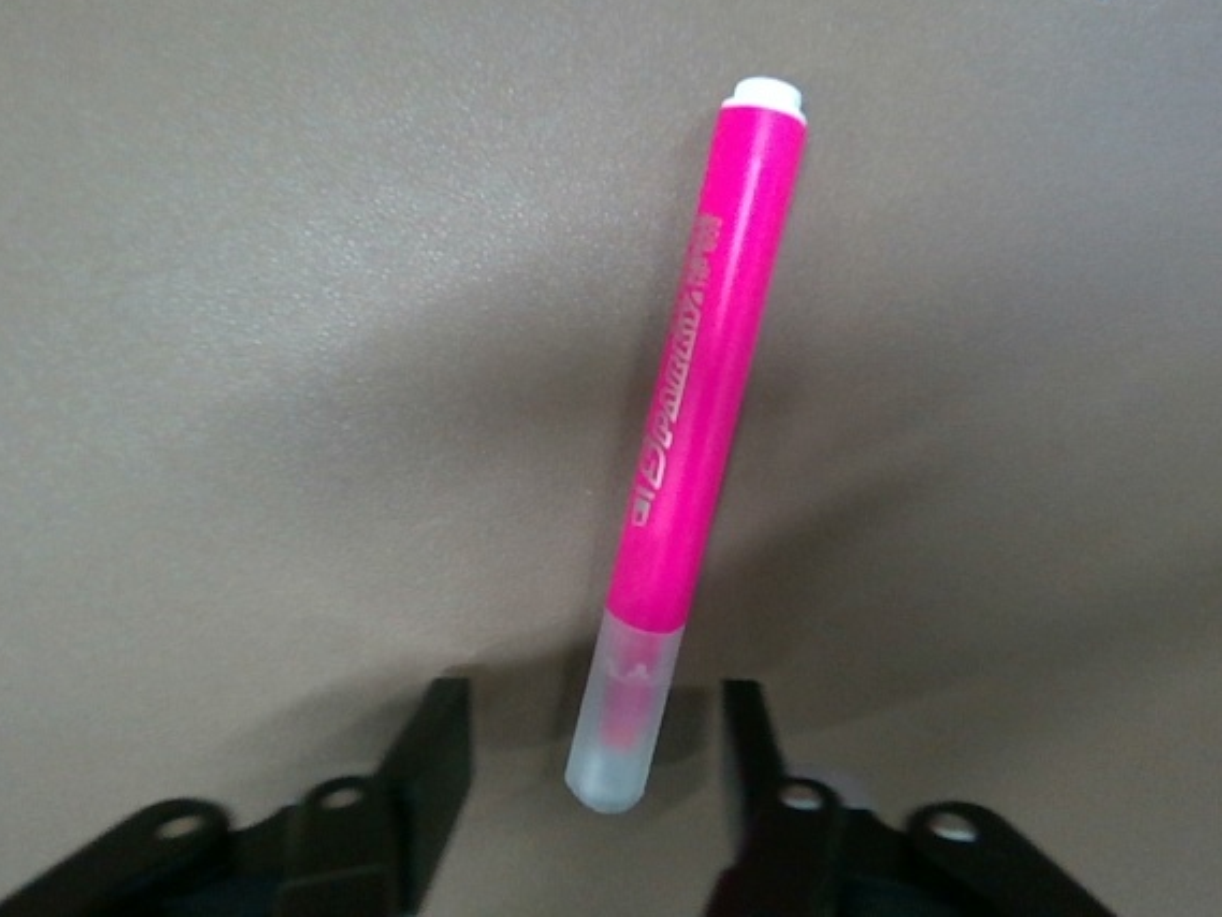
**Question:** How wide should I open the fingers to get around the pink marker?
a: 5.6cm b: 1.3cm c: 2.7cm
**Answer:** b

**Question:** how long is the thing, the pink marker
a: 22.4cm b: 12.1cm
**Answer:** b

